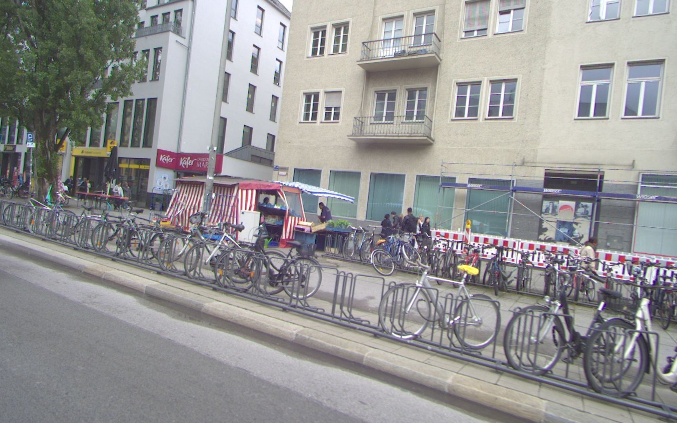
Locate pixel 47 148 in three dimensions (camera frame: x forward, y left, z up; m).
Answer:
(19.68, 14.43, 3.01)

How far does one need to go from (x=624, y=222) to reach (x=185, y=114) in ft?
90.6

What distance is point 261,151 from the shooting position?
31.9 m

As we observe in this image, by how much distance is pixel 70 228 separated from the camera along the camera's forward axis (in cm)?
866

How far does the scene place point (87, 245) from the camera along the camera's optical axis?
328 inches

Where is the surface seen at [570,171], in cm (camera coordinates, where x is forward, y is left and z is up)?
(1734, -983, 165)

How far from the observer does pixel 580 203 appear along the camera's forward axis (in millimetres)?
17046

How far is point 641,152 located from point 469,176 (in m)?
6.54

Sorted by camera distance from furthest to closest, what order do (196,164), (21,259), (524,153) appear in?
(196,164)
(524,153)
(21,259)

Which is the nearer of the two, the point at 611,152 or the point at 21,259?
the point at 21,259

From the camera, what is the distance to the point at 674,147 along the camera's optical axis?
15.6 metres

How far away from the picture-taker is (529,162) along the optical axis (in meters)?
18.1

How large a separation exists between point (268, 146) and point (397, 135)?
856 inches

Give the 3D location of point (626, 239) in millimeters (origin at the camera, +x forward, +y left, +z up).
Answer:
(16182, -11381, -1063)

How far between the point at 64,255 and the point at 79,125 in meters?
13.9

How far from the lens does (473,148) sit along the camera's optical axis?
1934 centimetres

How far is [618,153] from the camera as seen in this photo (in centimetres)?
1650

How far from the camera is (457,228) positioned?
19488 millimetres

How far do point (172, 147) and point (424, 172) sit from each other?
62.8 ft

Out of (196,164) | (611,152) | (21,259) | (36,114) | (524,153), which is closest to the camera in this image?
(21,259)

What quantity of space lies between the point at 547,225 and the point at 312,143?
13.2 meters

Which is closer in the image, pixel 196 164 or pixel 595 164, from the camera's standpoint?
pixel 595 164

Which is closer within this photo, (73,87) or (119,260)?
(119,260)
